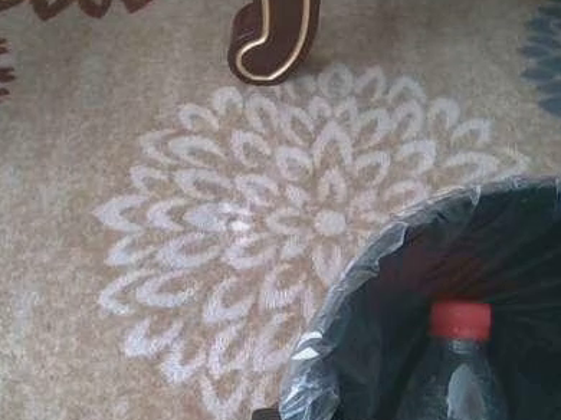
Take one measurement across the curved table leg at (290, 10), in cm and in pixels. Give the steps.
Real span ≈ 6.8 cm
Edges: (250, 4), (317, 14)
Span in the image = √((317 - 250)² + (14 - 4)²) = 68 px
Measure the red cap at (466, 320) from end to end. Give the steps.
Real span ≈ 2.6 cm
Edges: (430, 317), (490, 322)
Span in the image = √((490 - 430)² + (322 - 317)²) = 60 px
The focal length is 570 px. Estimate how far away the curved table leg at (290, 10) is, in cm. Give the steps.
Distance from the camera = focal length · real span / span in the image = 570 · 6.8 / 68 = 57.0 cm
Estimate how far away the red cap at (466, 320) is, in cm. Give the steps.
Distance from the camera = focal length · real span / span in the image = 570 · 2.6 / 60 = 24.7 cm
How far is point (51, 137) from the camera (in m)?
0.611
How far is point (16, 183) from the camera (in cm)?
58.2
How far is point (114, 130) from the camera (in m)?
0.616
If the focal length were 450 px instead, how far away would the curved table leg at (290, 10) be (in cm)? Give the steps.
Distance from the camera = focal length · real span / span in the image = 450 · 6.8 / 68 = 45.0 cm
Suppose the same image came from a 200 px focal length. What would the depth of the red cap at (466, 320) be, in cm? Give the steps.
Distance from the camera = focal length · real span / span in the image = 200 · 2.6 / 60 = 8.7 cm
